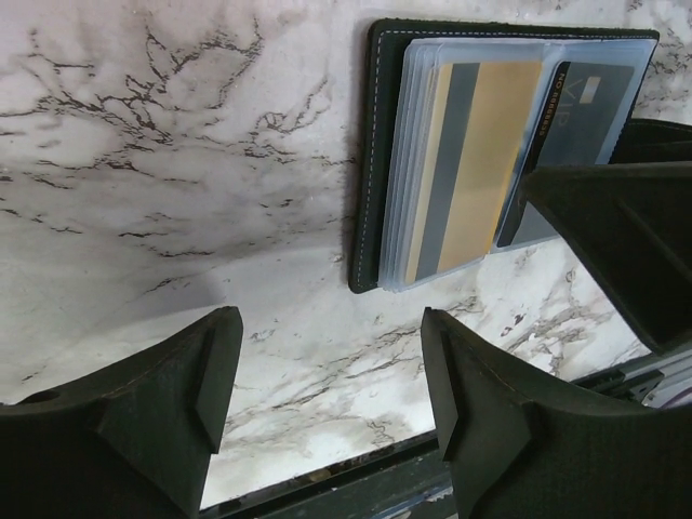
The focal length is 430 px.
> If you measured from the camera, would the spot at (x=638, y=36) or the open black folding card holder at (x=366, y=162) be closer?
Looks like the open black folding card holder at (x=366, y=162).
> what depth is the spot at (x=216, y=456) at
That's 20.6 cm.
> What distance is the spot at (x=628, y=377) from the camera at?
It's 46.8 cm away.
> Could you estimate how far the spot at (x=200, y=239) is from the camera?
Maybe 14.4 cm.
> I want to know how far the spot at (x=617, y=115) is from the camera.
It's roughly 20.1 cm from the lens.
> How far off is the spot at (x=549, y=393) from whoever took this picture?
About 7.6 cm from the camera.
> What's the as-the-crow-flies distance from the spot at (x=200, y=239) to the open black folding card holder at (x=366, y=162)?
It's about 6.4 cm.
